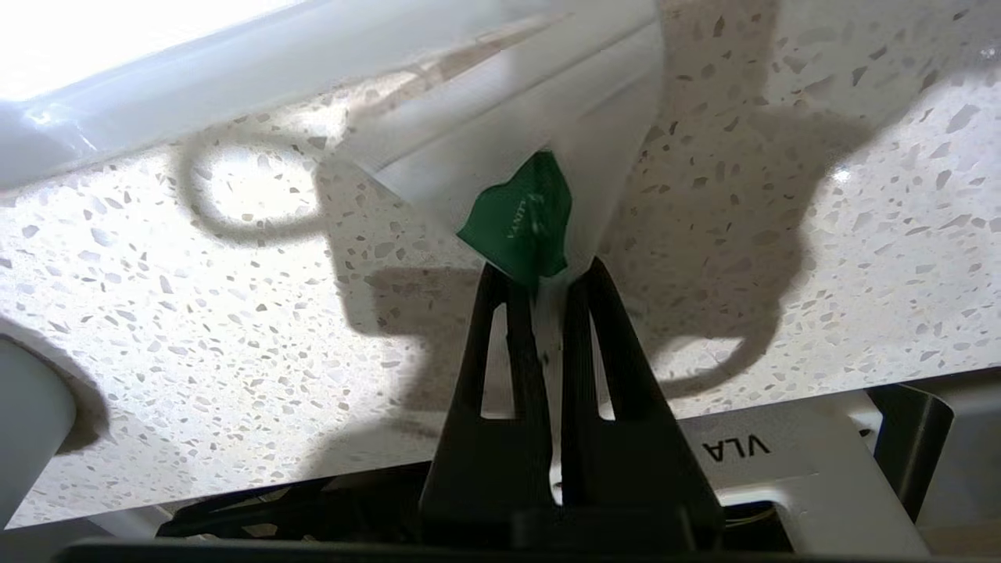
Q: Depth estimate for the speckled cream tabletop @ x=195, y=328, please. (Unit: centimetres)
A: 14.2
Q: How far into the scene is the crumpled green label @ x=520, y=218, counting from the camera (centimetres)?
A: 10.9
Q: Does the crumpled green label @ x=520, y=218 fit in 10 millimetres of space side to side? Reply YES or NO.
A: NO
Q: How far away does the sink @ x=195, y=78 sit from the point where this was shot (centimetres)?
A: 9.9
